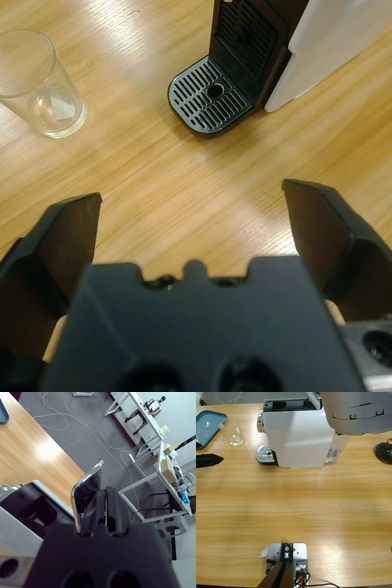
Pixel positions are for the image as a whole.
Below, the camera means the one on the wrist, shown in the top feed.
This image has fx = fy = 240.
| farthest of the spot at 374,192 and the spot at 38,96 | the spot at 374,192 |
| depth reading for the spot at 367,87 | 32.4 cm |
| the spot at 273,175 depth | 29.0 cm |
